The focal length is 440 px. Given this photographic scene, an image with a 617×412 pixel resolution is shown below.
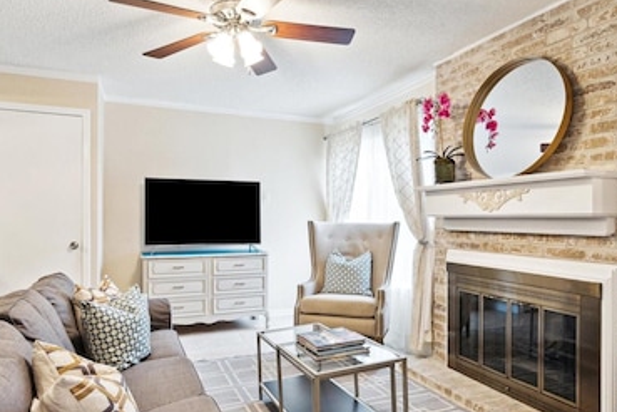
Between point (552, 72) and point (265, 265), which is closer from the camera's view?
point (552, 72)

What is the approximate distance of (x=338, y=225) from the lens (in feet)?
14.7

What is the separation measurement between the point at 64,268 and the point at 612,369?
3.97m

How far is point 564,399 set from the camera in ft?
8.20

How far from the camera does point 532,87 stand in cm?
277

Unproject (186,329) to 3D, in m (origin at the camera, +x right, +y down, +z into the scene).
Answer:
(-1.31, 1.31, 4.62)

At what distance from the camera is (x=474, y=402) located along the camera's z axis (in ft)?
8.88

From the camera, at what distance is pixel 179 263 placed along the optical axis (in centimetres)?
444

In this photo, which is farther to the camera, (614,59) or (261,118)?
(261,118)

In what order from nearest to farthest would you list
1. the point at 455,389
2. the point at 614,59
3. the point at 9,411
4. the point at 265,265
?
the point at 9,411 → the point at 614,59 → the point at 455,389 → the point at 265,265

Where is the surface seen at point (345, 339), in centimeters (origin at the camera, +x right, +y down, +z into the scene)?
(19, 72, 236)

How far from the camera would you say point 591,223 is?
2373 millimetres

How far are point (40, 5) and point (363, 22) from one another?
197 cm

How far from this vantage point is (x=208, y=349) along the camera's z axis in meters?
3.94

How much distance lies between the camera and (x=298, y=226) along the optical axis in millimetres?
5407

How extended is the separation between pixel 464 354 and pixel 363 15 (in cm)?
243

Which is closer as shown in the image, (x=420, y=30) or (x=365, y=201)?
(x=420, y=30)

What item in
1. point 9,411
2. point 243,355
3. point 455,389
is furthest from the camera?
point 243,355

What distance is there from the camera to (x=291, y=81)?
4.02m

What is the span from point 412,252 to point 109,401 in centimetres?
321

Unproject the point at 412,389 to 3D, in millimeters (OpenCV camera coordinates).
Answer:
(709, 1266, 3047)

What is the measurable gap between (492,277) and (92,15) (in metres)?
3.07

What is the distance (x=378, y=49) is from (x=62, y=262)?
3.17 meters
